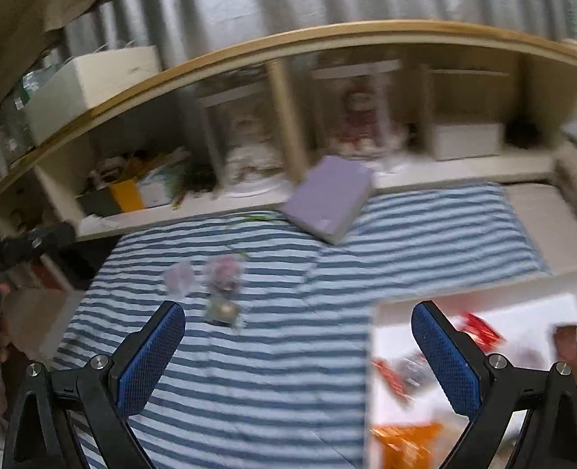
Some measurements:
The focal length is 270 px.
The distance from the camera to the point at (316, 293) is 31.8 cm.
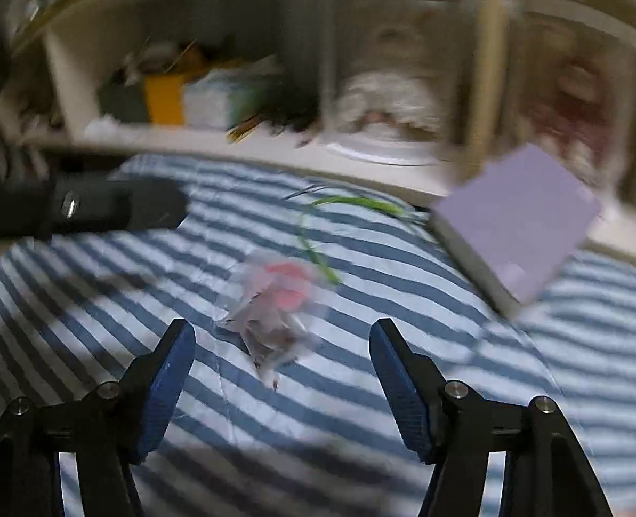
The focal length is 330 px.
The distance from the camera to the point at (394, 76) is 28.8 cm.
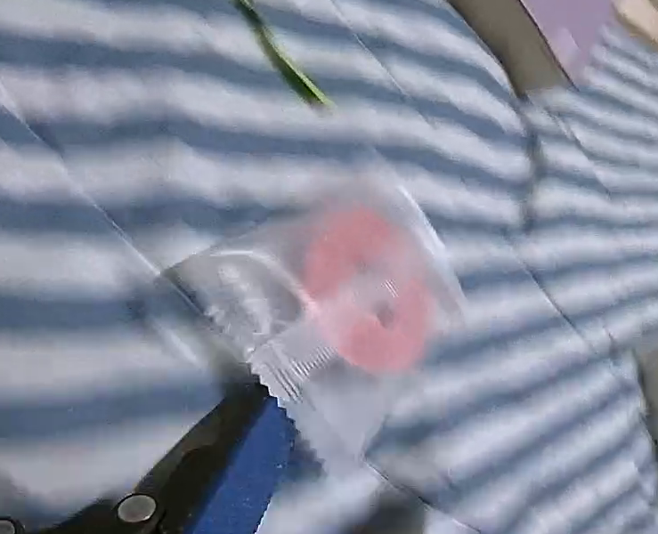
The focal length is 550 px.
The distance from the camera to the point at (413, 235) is 17.6 cm.
